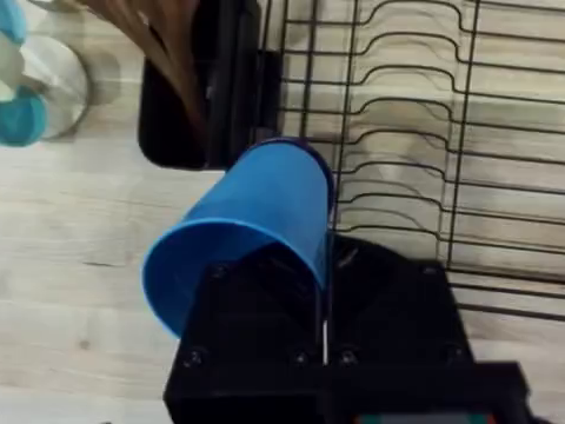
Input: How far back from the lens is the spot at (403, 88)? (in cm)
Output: From the lens, the spot at (403, 88) is about 40.4 centimetres away.
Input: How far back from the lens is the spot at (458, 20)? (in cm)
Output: From the lens, the spot at (458, 20) is about 39.3 centimetres away.
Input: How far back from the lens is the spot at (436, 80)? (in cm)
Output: From the lens, the spot at (436, 80) is about 39.9 centimetres away.
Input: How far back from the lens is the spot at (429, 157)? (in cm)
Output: From the lens, the spot at (429, 157) is about 40.5 centimetres away.
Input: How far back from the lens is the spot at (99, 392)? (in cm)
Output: From the lens, the spot at (99, 392) is about 46.8 centimetres away.
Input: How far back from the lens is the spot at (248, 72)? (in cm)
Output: From the lens, the spot at (248, 72) is about 36.1 centimetres away.
